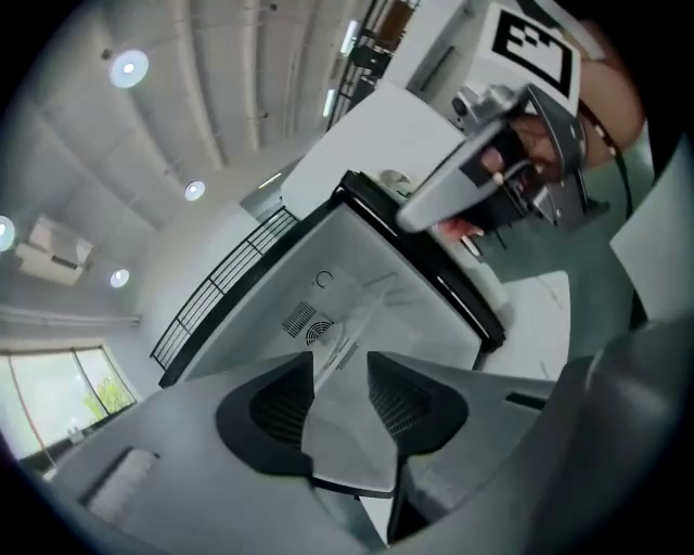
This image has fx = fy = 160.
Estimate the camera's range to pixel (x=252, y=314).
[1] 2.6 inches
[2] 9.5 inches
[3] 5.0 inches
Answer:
2
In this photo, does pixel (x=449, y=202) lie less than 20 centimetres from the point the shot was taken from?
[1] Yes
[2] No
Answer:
1
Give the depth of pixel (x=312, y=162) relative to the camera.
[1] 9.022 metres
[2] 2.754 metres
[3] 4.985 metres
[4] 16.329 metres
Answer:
2
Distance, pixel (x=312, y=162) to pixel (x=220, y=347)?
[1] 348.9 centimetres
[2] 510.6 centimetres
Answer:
1
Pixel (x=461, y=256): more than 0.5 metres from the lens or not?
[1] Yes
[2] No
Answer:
2
